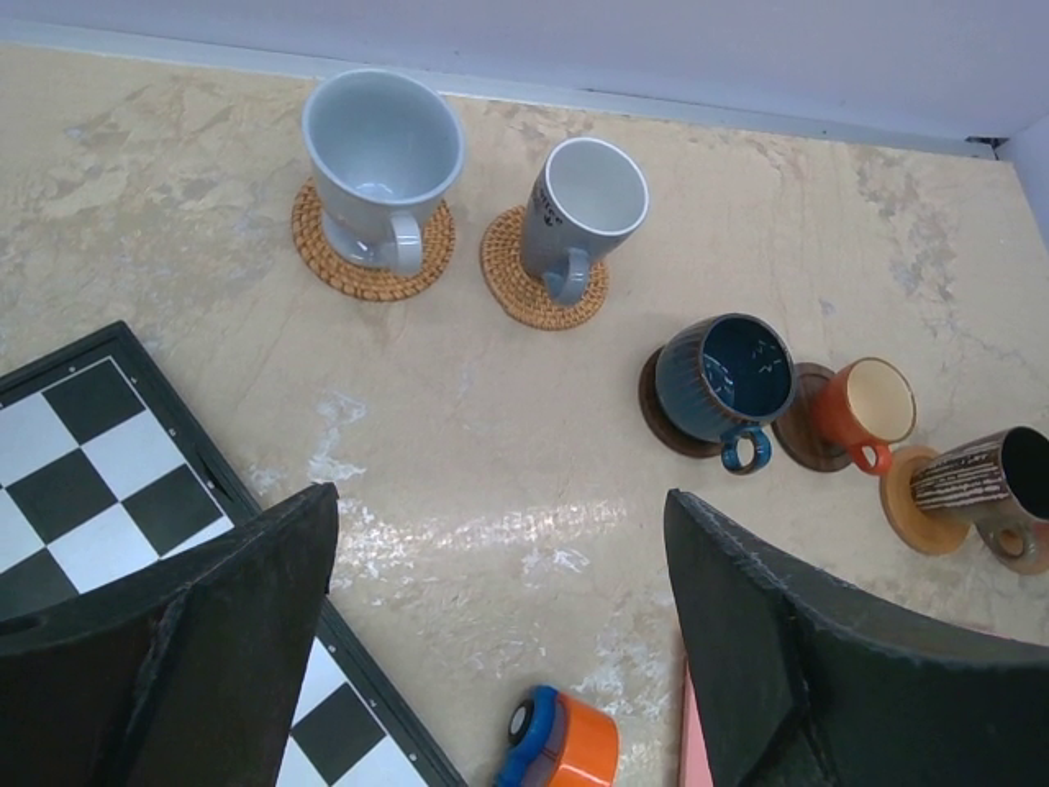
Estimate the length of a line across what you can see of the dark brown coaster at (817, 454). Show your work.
Actual size ≈ 8.6 cm
Opposite edges: (795, 365), (817, 471)
Apparent size = √((817 − 795)² + (471 − 365)²) = 108 px
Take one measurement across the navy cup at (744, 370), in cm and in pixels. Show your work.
Actual size ≈ 9.0 cm
Opposite edges: (690, 436), (775, 334)
Apparent size = √((775 − 690)² + (436 − 334)²) = 133 px
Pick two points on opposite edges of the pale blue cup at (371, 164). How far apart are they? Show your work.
Actual size ≈ 11.5 cm
Opposite edges: (336, 252), (407, 77)
Apparent size = √((407 − 336)² + (252 − 77)²) = 189 px
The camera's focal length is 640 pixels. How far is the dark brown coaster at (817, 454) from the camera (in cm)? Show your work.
Distance from the camera = focal length × actual size / apparent size = 640 × 8.6 / 108 = 51.0 cm
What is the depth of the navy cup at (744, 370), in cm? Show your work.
Distance from the camera = focal length × actual size / apparent size = 640 × 9.0 / 133 = 43.3 cm
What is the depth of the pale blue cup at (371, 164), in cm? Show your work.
Distance from the camera = focal length × actual size / apparent size = 640 × 11.5 / 189 = 38.9 cm
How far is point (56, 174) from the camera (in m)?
0.378
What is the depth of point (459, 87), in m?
0.504
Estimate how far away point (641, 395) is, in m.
0.461
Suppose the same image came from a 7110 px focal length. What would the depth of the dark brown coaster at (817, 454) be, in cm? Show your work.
Distance from the camera = focal length × actual size / apparent size = 7110 × 8.6 / 108 = 566.2 cm
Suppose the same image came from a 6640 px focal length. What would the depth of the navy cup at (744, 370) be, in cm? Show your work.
Distance from the camera = focal length × actual size / apparent size = 6640 × 9.0 / 133 = 449.3 cm
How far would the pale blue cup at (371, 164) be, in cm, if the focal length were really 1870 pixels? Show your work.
Distance from the camera = focal length × actual size / apparent size = 1870 × 11.5 / 189 = 113.8 cm
